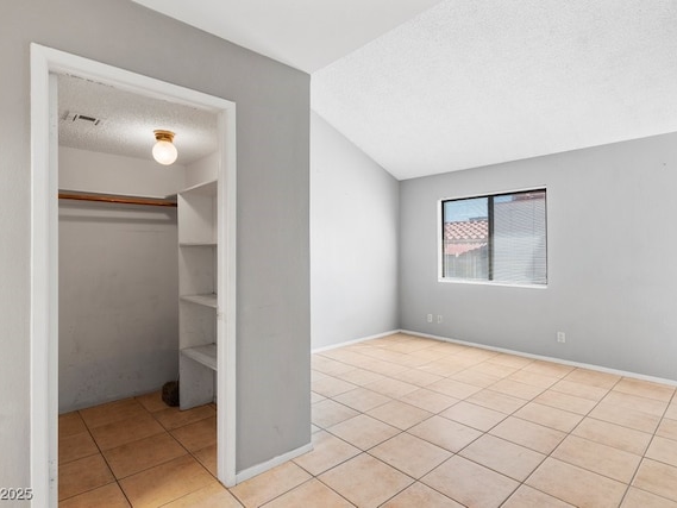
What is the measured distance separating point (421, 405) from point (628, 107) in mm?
3241

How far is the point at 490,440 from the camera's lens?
101 inches

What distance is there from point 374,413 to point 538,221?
316 centimetres

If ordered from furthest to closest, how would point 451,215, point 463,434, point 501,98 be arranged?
point 451,215 → point 501,98 → point 463,434

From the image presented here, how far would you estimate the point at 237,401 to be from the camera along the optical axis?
210 cm

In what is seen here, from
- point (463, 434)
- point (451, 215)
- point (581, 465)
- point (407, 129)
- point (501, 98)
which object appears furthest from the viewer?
point (451, 215)

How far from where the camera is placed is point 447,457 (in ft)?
7.72

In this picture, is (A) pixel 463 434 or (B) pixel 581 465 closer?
(B) pixel 581 465

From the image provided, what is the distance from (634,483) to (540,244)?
2.98m

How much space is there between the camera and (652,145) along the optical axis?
366 centimetres

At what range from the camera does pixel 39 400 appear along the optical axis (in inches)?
58.4

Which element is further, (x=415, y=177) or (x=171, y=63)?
(x=415, y=177)

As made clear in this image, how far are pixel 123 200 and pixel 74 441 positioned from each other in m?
1.87

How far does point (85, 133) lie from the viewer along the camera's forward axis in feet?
9.12

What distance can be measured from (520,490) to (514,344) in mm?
2919

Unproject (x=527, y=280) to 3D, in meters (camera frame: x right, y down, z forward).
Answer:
(2.38, 0.33, 4.65)

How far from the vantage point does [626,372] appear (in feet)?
12.6

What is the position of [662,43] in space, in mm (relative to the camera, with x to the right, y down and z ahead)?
(2289, -1487, 2597)

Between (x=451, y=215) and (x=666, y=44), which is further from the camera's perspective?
(x=451, y=215)

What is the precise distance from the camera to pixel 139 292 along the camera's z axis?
11.4 feet

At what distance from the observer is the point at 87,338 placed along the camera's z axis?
3182mm

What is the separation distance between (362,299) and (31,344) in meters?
4.22

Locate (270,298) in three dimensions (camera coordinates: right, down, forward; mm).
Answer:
(-407, 266, 2260)
